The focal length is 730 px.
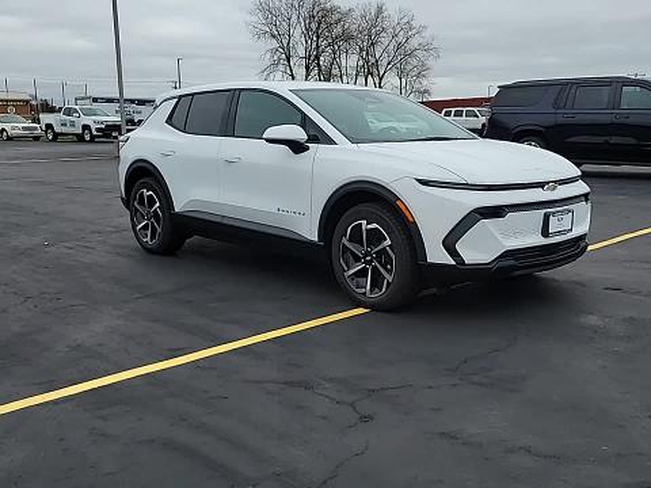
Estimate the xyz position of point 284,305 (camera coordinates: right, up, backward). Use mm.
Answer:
(-305, -457, -5426)

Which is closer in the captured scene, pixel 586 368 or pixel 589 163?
pixel 586 368

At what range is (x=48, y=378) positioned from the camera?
13.3 feet

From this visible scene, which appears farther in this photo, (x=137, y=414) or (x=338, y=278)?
(x=338, y=278)

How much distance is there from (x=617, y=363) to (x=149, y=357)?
106 inches

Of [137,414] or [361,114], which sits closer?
[137,414]

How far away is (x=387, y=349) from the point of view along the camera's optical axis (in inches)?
174

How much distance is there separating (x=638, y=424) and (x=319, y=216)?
279 centimetres

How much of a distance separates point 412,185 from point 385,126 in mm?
1124

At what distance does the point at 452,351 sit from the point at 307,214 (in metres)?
1.72

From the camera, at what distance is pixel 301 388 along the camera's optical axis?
151 inches

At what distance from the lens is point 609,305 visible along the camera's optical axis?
524cm

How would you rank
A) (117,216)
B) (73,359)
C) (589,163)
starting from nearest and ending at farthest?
(73,359) < (117,216) < (589,163)

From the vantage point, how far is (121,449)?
321 centimetres

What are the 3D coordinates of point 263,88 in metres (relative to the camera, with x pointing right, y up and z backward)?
(-0.52, 1.31, -6.17)

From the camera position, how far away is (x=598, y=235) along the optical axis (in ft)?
26.4

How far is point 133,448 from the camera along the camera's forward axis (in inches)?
127

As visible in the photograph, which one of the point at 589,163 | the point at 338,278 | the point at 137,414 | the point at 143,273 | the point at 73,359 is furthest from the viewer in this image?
the point at 589,163

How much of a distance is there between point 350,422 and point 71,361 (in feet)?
6.07

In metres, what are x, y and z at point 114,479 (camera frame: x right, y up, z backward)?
(-0.84, -0.94, -2.95)

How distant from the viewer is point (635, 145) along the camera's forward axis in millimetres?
13274

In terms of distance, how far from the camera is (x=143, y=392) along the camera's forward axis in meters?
3.82

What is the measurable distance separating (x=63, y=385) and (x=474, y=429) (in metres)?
2.17
